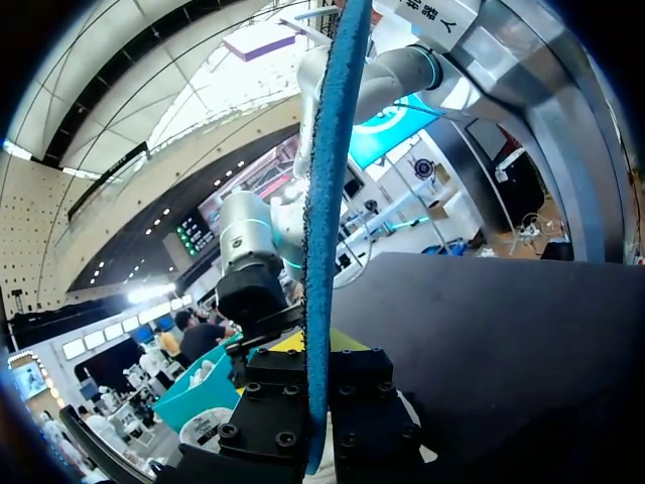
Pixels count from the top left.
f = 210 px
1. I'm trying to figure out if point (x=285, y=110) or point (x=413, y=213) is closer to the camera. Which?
point (x=413, y=213)
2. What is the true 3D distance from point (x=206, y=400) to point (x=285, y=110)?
6.58 m
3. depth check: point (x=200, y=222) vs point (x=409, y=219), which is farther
point (x=200, y=222)
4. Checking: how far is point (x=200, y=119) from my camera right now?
4.41 m
